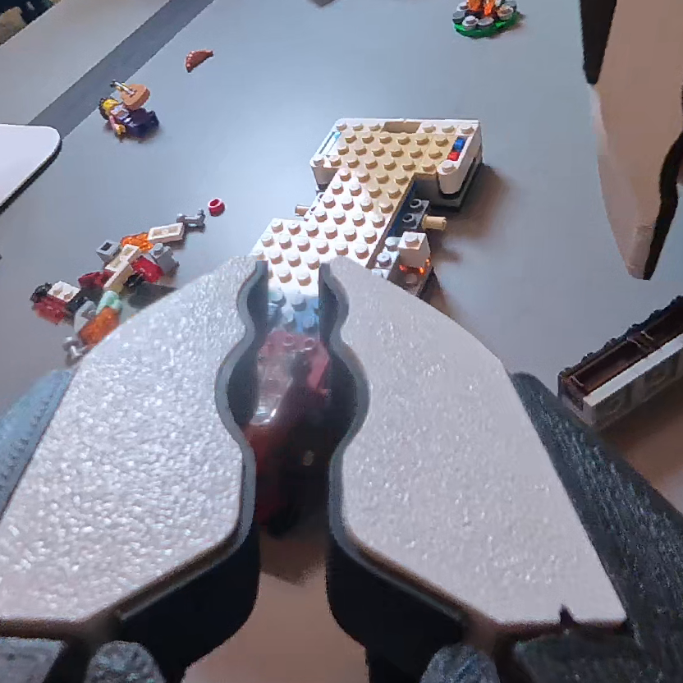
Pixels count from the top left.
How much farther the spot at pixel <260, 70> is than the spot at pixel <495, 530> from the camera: 30.8 cm.
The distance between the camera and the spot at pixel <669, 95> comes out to 17.2 cm.
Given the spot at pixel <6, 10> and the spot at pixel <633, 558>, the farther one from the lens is the spot at pixel <6, 10>.
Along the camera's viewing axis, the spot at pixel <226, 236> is 29.2 cm out.
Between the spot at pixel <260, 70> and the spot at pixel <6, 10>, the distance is 235.4 cm.
